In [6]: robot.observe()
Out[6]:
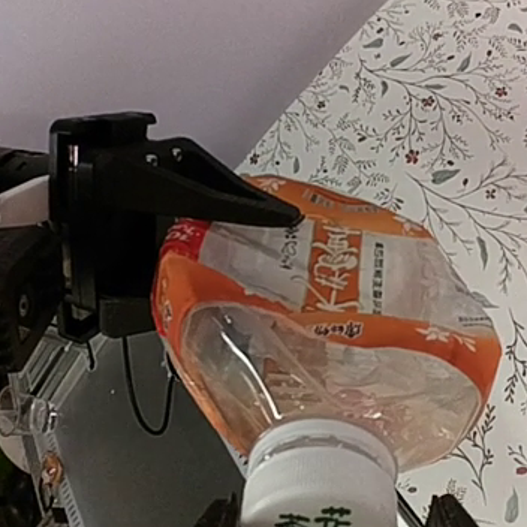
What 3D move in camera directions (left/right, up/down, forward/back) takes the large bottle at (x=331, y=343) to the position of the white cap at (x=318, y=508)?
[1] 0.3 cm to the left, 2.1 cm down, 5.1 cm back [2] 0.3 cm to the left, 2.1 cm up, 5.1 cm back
[1] 0.3 cm to the left, 2.1 cm down, 5.1 cm back

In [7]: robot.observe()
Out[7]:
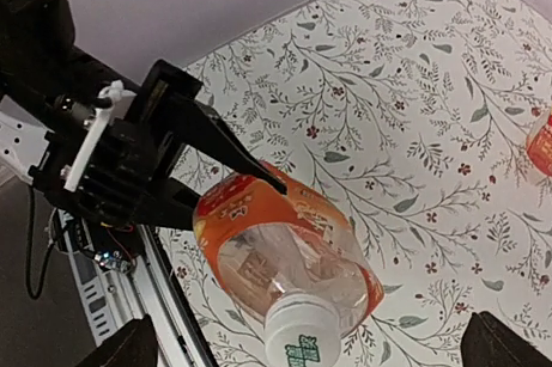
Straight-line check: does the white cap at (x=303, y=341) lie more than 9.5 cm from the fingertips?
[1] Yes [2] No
[2] No

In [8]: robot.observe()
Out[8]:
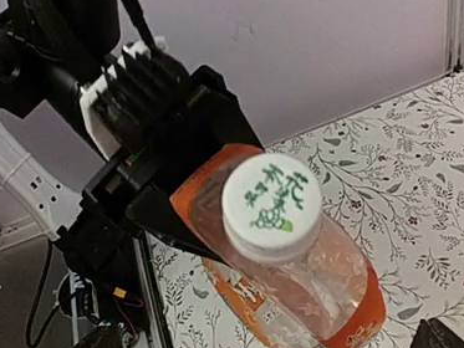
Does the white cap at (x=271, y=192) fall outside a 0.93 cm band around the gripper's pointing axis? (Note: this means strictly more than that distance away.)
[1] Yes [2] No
[1] Yes

